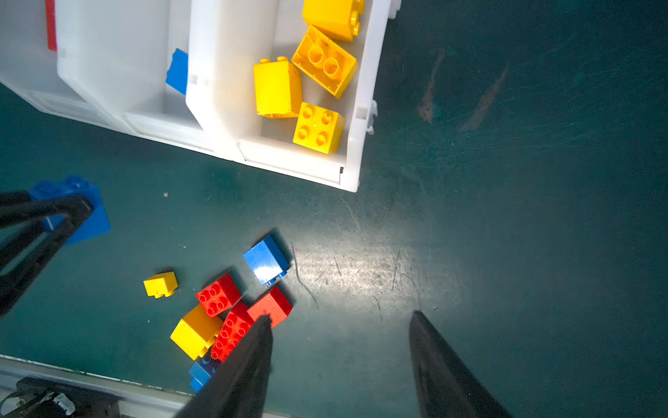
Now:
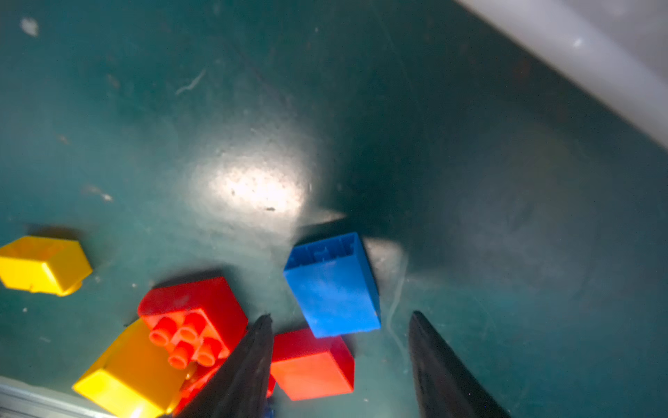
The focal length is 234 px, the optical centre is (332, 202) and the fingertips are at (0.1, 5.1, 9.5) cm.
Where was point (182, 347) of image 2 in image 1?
[212, 303]
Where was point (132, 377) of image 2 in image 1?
[193, 324]
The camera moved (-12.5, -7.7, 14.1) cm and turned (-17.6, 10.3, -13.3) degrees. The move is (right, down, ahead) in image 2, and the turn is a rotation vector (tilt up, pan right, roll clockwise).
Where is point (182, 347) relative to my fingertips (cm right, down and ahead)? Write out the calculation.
Match in image 1: (212, 303)
Lens distortion: small
Without the rotation = (212, 303) rotated by (17.6, -10.3, 13.3) degrees = (150, 197)
Disparity in y = 197 - 347 = -150 px
Pixels from centre = 197 - 202 = -5 px
Depth = (focal length · move down - pixels from centre · move ahead) / disparity = (234 · (-7.7) - (-5) · 14.1) / (-150) = (-1801.8 - (-70.5)) / (-150) = -1731.3 / (-150) = 11.5 cm
Right of the camera ≈ -7.4 cm
Down from the camera ≈ 6.6 cm
Offset = (right, down, depth) - fingertips = (-7.4, 6.6, 11.5) - (0.1, 5.1, 9.5) = (-7.5, 1.5, 2.0) cm
Between the fingers? no
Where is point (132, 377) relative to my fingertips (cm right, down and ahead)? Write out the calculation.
Match in image 1: (193, 324)
Lens distortion: small
Without the rotation = (193, 324) rotated by (17.6, -10.3, 13.3) degrees = (127, 214)
Disparity in y = 214 - 377 = -163 px
Pixels from centre = 214 - 202 = 12 px
Depth = (focal length · move down - pixels from centre · move ahead) / disparity = (234 · (-7.7) - 12 · 14.1) / (-163) = (-1801.8 - 169.2) / (-163) = -1971 / (-163) = 12.1 cm
Right of the camera ≈ -10.4 cm
Down from the camera ≈ 8.5 cm
Offset = (right, down, depth) - fingertips = (-10.4, 8.5, 12.1) - (0.1, 5.1, 9.5) = (-10.5, 3.4, 2.6) cm
Between the fingers? no
